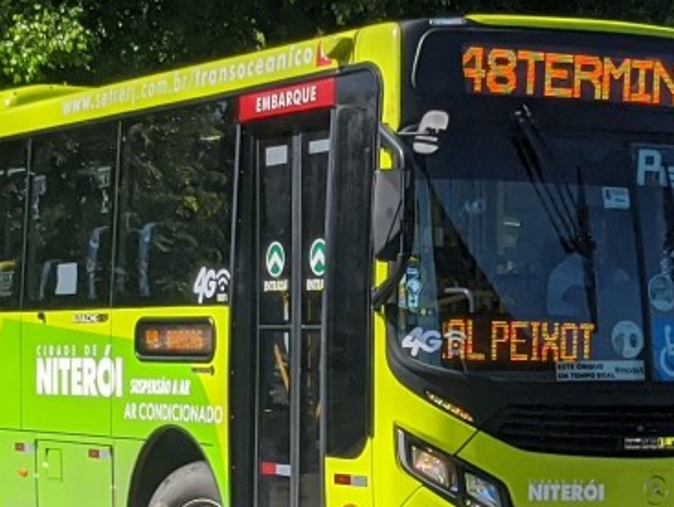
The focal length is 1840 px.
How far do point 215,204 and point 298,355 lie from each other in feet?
3.85

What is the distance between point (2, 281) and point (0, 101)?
1.49m

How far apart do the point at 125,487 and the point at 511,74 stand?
3480mm

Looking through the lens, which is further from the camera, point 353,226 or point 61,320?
point 61,320

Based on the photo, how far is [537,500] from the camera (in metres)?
8.54

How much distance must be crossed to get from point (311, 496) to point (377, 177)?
1.67 meters

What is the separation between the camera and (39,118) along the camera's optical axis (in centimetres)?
1187

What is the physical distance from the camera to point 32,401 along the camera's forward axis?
1164 cm

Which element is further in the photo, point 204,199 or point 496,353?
point 204,199

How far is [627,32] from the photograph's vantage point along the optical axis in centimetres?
939

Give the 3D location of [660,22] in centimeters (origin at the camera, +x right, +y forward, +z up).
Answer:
(292, 1687, 209)

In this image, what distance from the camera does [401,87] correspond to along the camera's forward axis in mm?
8752

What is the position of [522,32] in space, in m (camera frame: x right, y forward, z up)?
(0.90, 9.05, 1.08)

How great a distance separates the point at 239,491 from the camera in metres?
9.64

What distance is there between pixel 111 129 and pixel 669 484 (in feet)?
13.6

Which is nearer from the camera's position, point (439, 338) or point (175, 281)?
point (439, 338)

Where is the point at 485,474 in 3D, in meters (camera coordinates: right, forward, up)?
(0.69, 8.50, -1.02)

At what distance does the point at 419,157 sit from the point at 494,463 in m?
1.47

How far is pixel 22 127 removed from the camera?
12038 millimetres

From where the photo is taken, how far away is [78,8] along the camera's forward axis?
52.8 feet

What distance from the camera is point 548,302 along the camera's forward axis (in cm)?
871
